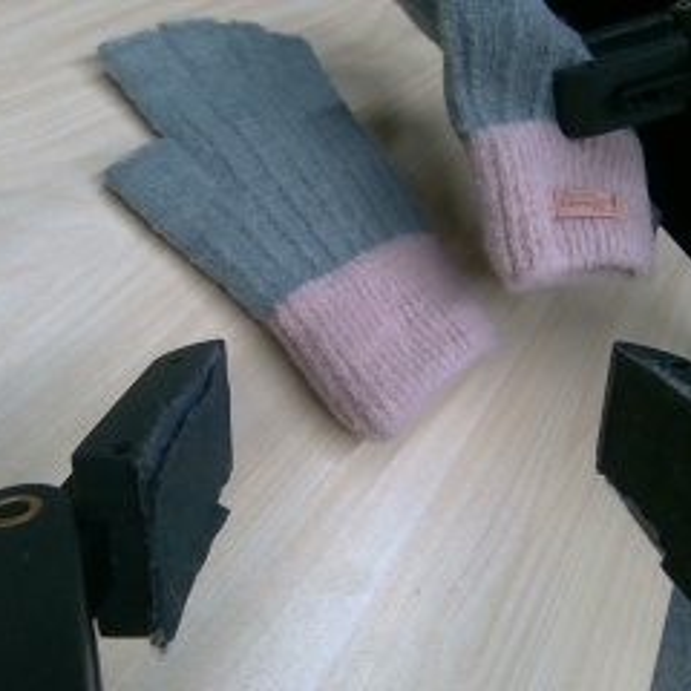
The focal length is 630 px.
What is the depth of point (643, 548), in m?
0.24
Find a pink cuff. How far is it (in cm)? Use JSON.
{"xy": [381, 326], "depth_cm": 19.8}
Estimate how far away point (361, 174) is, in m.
0.23
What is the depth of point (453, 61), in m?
0.21
